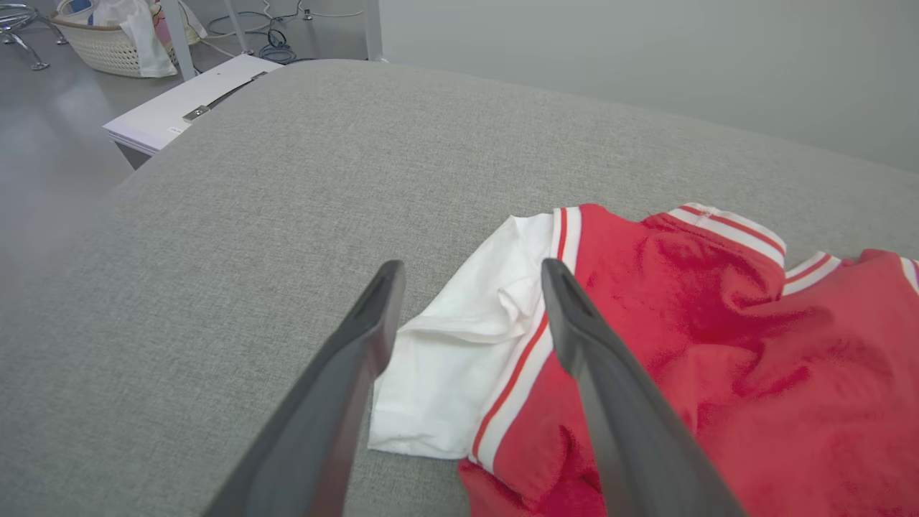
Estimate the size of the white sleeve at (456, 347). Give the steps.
Physical span ≈ 14.1 cm
Endpoints: (401, 453), (524, 218)
Span in the image = √((524 − 401)² + (453 − 218)²) = 265 px
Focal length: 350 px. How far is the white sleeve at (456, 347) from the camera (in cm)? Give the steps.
Distance from the camera = focal length × physical span / span in the image = 350 × 14.1 / 265 = 18.6 cm
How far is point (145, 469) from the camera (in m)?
0.141
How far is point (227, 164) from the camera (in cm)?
26.1
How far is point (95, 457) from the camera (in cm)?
14.2
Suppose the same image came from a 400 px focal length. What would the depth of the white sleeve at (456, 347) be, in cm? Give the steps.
Distance from the camera = focal length × physical span / span in the image = 400 × 14.1 / 265 = 21.3 cm
